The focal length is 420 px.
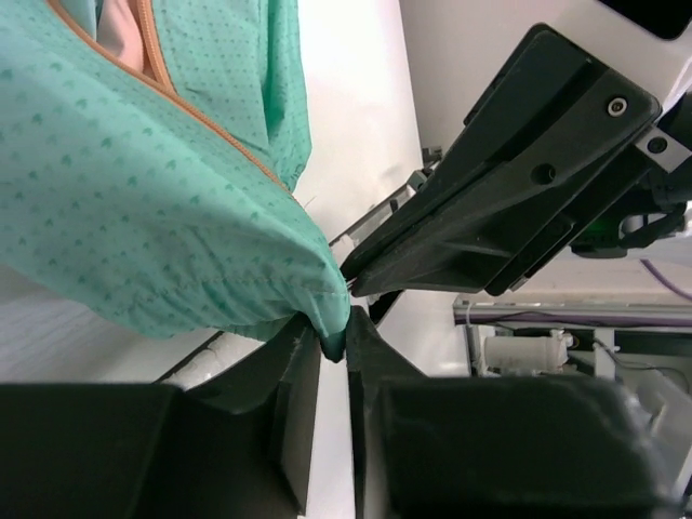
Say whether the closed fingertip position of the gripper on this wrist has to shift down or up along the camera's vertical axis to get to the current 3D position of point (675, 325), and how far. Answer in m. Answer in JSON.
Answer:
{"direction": "down", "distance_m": 0.107}

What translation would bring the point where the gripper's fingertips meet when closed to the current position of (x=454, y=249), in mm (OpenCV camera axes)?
(54, -20, 33)

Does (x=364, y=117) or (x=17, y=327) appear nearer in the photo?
(x=17, y=327)

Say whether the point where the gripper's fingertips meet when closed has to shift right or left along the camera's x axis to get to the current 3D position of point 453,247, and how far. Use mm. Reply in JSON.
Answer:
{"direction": "right", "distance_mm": 53}

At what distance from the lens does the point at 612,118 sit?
14.6cm

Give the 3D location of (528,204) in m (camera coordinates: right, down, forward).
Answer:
(0.079, -0.022, 0.180)

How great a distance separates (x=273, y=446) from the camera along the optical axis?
71mm

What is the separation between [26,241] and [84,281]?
0.070 ft

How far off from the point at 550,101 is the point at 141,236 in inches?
5.97

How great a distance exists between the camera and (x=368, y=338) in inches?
4.28

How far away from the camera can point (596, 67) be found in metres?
0.152

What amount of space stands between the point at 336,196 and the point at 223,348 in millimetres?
218

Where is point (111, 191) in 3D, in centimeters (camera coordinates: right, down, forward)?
(-6.8, -2.0, 13.1)

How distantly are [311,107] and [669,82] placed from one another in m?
0.312

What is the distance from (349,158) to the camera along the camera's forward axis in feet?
1.581

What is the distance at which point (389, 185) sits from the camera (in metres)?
0.596

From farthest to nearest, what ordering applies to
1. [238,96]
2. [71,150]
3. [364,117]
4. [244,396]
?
[364,117], [238,96], [71,150], [244,396]

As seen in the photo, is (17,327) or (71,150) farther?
(17,327)

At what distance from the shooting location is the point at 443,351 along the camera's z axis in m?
0.867

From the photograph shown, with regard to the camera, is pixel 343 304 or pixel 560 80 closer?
pixel 343 304

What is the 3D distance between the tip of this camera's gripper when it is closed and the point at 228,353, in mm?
159

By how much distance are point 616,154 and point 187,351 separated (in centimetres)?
23.6

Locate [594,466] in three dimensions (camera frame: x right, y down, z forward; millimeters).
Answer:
(20, 16, 33)

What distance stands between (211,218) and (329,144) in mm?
329

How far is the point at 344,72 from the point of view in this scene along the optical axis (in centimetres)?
48.1

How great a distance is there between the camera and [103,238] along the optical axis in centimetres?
14.0

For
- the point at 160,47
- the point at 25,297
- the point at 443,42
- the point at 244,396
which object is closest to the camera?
the point at 244,396
